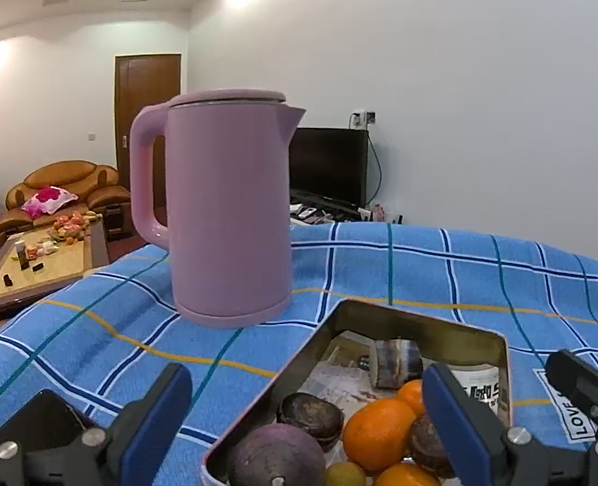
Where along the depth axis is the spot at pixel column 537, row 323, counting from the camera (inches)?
12.5 inches
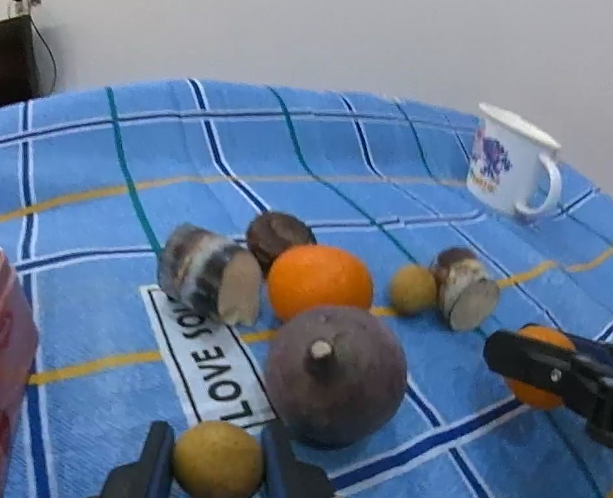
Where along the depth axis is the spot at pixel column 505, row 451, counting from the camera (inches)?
5.8 inches
